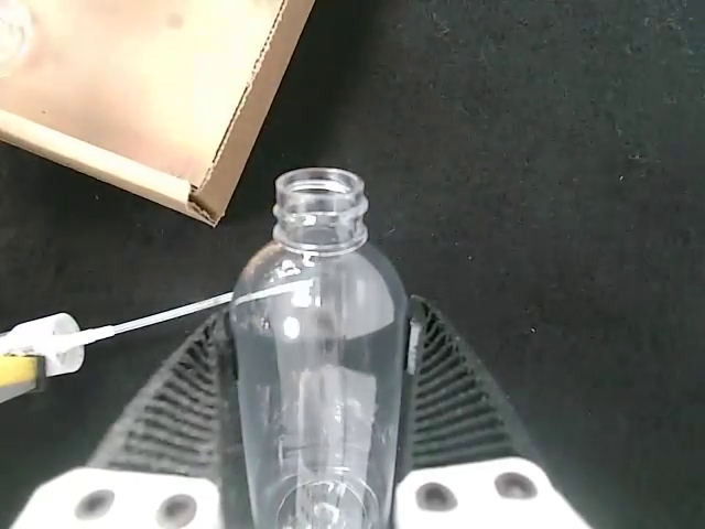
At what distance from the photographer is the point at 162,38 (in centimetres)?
21.3

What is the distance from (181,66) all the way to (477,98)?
127 millimetres

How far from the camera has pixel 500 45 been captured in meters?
0.218

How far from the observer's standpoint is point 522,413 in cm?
20.4

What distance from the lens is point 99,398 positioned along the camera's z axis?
0.649ft

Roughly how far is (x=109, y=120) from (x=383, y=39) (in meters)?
0.120

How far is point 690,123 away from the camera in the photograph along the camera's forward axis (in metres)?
0.218

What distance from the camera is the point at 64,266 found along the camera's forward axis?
20.2 centimetres

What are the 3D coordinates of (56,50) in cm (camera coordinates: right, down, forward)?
(-12.1, -8.7, 21.0)

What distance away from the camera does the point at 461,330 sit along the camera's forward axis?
8.11 inches

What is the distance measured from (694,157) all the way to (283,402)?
0.207 metres

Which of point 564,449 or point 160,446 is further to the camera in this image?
point 564,449

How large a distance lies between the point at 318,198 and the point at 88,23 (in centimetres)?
16.3

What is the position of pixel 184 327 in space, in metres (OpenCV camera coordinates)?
(-0.065, 0.028, 0.201)

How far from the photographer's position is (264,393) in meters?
0.119

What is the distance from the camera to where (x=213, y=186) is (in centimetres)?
16.8

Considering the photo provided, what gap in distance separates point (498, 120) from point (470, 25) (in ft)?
0.143

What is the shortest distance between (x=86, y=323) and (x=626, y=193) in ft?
0.752

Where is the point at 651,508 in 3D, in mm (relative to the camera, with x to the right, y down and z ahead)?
(123, 101, 201)

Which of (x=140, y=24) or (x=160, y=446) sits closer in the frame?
(x=160, y=446)
